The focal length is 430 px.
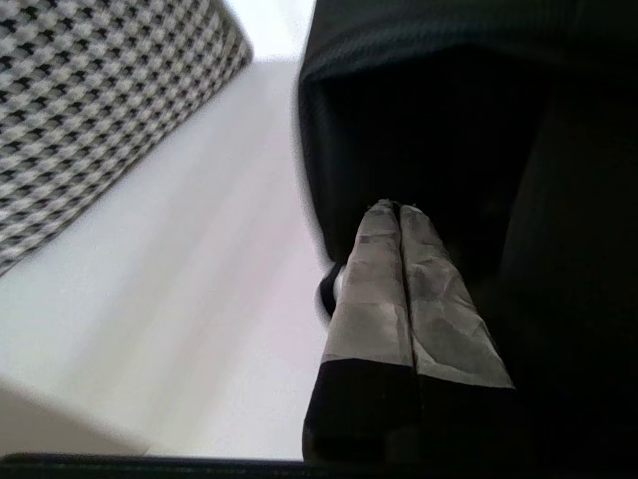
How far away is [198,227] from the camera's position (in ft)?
1.45

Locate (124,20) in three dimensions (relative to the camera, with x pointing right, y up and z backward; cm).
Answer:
(-20.6, 23.3, -47.3)

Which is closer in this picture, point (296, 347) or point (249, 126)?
point (296, 347)

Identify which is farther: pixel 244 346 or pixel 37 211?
pixel 37 211

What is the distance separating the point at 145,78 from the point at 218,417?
39.1 centimetres

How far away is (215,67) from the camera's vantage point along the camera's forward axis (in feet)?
1.90

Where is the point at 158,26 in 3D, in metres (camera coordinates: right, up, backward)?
(-0.183, 0.244, -0.506)

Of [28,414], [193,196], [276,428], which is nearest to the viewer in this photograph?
[276,428]

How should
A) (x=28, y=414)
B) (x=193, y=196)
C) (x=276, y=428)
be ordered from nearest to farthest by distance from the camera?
(x=276, y=428) < (x=28, y=414) < (x=193, y=196)

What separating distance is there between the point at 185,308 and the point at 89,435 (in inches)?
4.60

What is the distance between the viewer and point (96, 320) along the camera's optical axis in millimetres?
410

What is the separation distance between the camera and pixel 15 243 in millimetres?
480

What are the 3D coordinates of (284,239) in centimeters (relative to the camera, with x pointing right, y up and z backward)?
(-3.1, -0.1, -40.0)

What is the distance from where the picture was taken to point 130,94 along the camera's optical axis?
0.50m

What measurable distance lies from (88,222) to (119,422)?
0.25 metres

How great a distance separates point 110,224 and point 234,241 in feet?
0.54

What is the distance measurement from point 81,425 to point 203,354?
0.11m

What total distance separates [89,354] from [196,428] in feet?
0.45

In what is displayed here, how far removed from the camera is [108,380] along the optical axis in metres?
0.37

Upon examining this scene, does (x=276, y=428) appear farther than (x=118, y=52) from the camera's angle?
No

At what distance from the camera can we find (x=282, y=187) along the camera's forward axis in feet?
1.45

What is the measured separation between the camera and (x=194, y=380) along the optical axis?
341 mm

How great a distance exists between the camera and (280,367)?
0.33m
